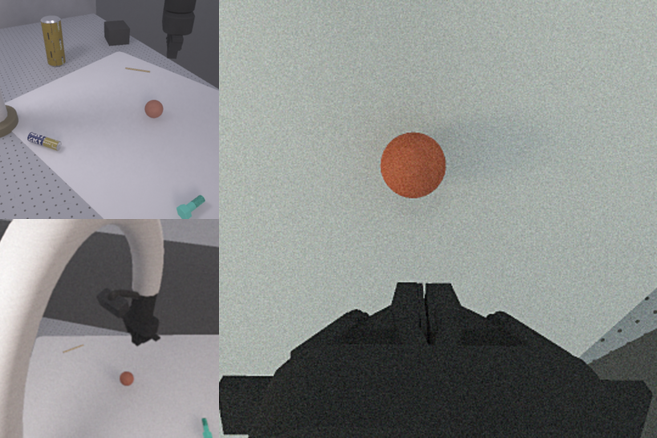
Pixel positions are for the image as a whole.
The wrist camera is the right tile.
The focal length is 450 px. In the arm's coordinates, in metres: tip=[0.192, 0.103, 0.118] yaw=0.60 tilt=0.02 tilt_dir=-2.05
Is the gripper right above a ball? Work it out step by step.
Ball: at (412, 164)
Spot straight below the gripper: (417, 197)
Gap right in the picture ≈ -0.003 m
Gap up in the picture ≈ 0.024 m
Picture right, in the arm's axes = (cos(yaw), sin(yaw)) = (cos(0.60), sin(0.60)) = (0.825, 0.565)
Picture up, in the arm's axes = (-sin(yaw), cos(yaw)) = (-0.565, 0.825)
Move = gap right × picture right + gap up × picture up = -0.003 × (0.825, 0.565) + 0.024 × (-0.565, 0.825) = (-0.016, 0.018) m
Target = tip + move = (0.192, 0.103) + (-0.016, 0.018) = (0.176, 0.121) m
Distance to move = √((-0.016)² + 0.018²) = 0.024 m
Lined up (within 0.02 m)? 0.024 ≥ 0.02, so no
